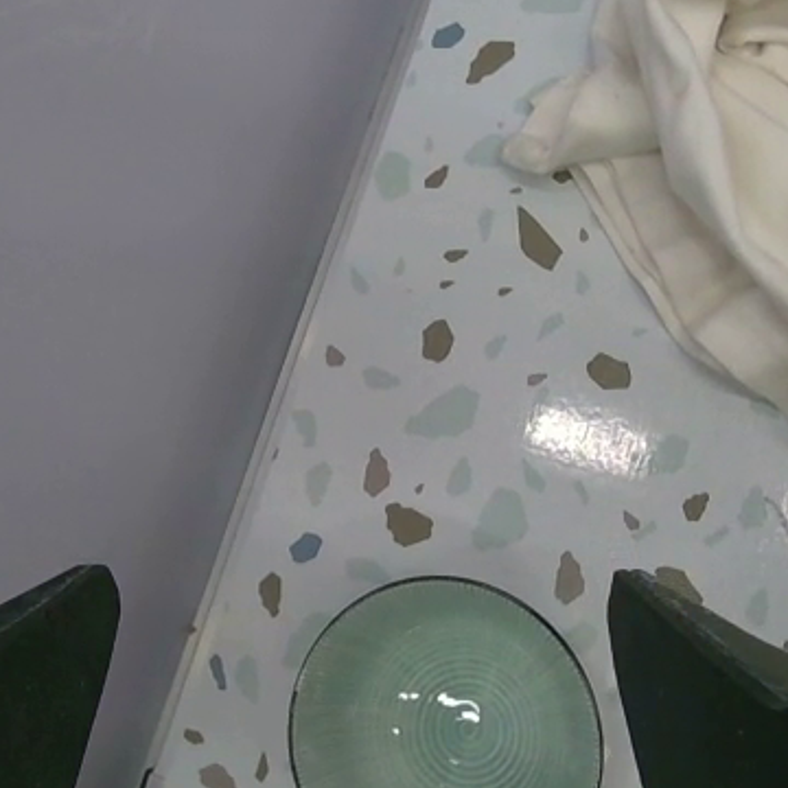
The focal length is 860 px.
Operator: Are the gripper fingertips closer than 6.4 inches to the cream cloth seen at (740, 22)?
Robot: no
Operator: Do you know how far the fingertips are from the patterned bowl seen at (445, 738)? Roughly is fine.
Robot: Roughly 8 inches.
